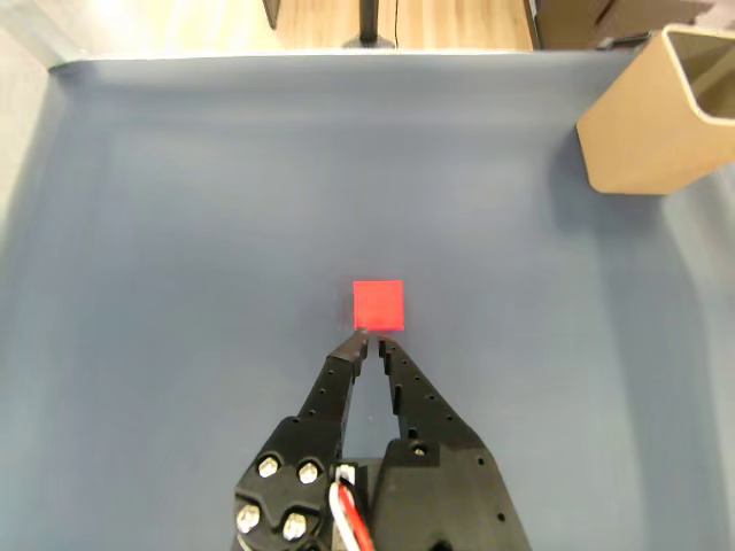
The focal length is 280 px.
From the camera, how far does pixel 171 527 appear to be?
0.580 feet

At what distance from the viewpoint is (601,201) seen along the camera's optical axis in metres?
0.223

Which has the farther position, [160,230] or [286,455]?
[160,230]

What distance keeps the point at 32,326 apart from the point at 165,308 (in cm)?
10.0

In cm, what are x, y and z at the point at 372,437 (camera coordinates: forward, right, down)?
(18.7, 0.9, 10.7)

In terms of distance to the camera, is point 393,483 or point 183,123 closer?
point 393,483

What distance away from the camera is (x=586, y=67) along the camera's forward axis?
0.806ft

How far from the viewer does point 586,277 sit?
0.209 m

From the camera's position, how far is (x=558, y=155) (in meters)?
0.233

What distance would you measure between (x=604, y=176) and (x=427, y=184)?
0.131 m

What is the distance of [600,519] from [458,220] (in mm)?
212

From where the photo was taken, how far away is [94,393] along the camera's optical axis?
0.196 meters

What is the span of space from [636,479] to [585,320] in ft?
0.334

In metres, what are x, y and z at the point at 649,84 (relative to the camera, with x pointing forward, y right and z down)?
(0.171, 0.181, -0.119)

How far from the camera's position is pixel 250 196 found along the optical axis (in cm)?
22.9

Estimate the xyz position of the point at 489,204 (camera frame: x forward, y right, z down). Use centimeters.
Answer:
(22.5, 10.4, -5.6)

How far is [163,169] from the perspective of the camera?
234 mm

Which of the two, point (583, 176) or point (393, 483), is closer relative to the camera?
point (393, 483)

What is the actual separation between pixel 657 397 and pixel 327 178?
283 mm

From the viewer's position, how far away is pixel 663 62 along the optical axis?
0.528ft

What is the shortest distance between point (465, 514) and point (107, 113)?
0.364m
